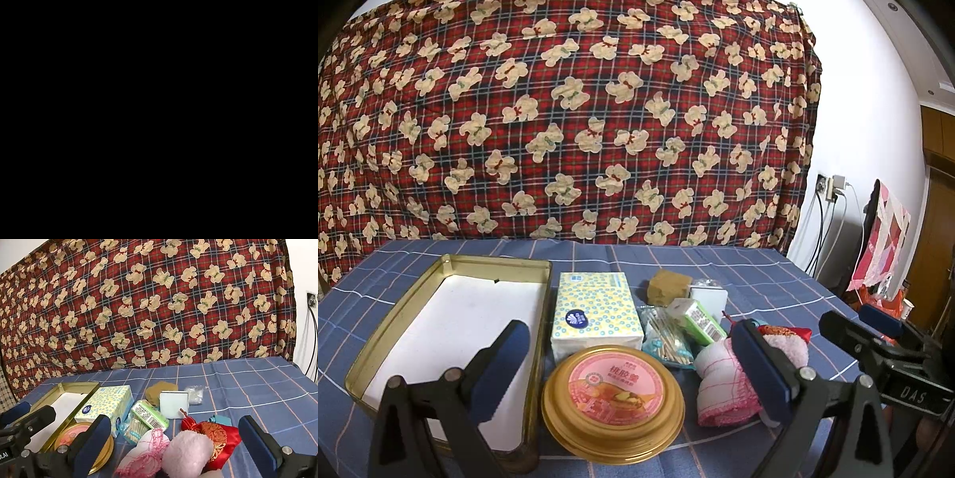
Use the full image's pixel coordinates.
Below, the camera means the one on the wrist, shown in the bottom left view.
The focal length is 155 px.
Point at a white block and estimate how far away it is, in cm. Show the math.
Position in the image: (173, 403)
Endpoints: (159, 404), (189, 404)
Size in pixels = 189 - 159 = 30 px
Physical size: about 6.1 cm
Distance from the camera = focal length * physical size / size in pixels = 155 * 6.1 / 30 = 31.5 cm
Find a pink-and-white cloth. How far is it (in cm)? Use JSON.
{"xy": [142, 460], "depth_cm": 17.9}
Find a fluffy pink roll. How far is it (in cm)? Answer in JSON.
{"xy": [188, 458], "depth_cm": 15.8}
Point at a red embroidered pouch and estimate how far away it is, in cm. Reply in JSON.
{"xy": [223, 437], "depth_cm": 19.6}
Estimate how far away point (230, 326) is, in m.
0.53
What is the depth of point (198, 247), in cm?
41.7
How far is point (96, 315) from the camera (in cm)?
50.3
